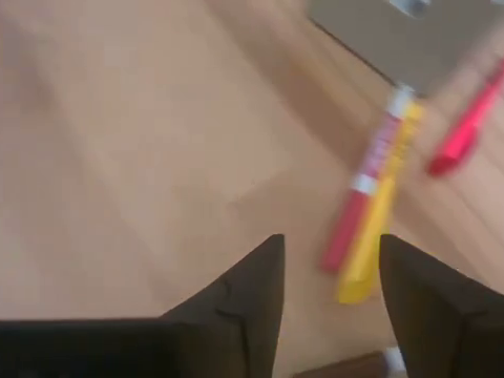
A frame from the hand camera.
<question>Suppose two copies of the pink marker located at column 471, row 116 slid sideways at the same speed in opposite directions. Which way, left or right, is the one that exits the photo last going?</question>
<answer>left</answer>
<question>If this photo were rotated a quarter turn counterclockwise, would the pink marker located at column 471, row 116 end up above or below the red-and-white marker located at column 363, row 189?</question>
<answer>above</answer>
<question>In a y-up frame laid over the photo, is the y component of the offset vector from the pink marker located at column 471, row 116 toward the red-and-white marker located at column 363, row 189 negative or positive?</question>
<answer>negative</answer>
